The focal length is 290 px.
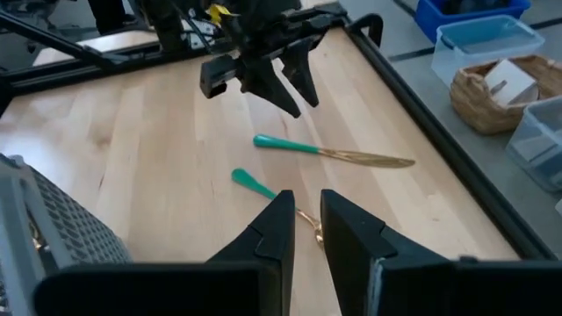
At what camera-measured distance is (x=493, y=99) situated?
1319 mm

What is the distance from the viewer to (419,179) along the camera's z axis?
14.73 inches

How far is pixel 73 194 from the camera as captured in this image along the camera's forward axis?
0.412 m

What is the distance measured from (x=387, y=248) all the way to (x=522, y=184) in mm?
1585

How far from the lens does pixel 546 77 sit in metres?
1.378

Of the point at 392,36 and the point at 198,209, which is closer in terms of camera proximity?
the point at 198,209

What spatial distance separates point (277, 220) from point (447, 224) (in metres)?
0.328

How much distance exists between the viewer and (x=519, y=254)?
30.1 cm

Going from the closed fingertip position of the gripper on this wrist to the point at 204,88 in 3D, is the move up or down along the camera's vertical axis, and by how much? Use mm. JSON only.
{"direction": "up", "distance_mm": 97}

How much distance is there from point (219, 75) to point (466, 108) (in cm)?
152.9

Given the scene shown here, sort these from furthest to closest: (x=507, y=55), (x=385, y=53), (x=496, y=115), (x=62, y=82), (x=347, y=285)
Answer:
(x=385, y=53) > (x=507, y=55) > (x=496, y=115) > (x=62, y=82) > (x=347, y=285)

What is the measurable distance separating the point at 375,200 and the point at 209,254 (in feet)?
0.704

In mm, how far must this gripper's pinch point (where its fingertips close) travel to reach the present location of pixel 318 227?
249

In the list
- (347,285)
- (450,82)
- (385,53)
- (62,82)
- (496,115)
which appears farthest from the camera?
(385,53)

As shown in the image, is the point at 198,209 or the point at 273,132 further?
the point at 273,132

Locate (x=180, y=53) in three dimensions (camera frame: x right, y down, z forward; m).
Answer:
(-0.209, -0.219, 0.603)

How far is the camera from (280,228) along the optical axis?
0.073m

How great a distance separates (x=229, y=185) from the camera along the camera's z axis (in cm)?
39.8

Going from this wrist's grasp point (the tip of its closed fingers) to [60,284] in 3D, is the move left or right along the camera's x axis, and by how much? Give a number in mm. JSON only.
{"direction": "left", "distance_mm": 37}

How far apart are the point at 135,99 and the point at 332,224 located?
55.2 centimetres

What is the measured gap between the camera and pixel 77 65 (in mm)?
602

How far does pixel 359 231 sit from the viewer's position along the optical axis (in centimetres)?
7.1

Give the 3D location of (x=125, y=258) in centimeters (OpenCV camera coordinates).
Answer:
(-17.0, 11.2, 31.4)

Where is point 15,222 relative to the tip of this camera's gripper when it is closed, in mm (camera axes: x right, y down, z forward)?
(-155, 18, 47)

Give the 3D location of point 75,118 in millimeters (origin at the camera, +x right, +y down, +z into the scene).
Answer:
(-375, -70, 522)

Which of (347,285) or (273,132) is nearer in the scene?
(347,285)
